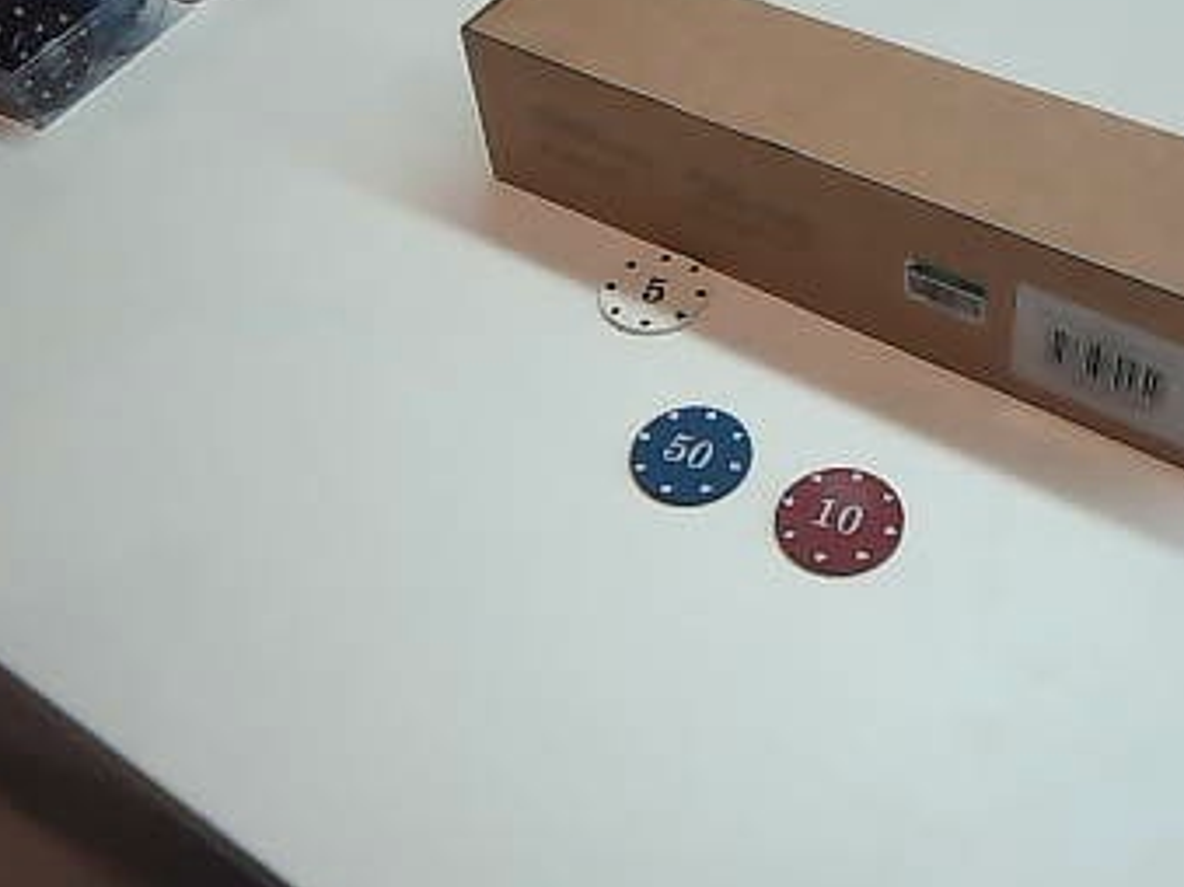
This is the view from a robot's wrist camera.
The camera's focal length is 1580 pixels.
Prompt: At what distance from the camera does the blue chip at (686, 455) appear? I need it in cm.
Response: 49.7 cm

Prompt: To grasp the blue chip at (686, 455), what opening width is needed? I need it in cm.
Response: 3.9 cm

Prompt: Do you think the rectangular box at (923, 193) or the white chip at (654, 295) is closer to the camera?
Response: the rectangular box

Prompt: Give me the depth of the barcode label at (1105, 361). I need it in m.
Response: 0.468 m

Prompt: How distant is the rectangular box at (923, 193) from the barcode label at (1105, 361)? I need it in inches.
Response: 2.9 in

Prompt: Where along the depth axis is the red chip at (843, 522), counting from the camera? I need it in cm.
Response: 47.4 cm

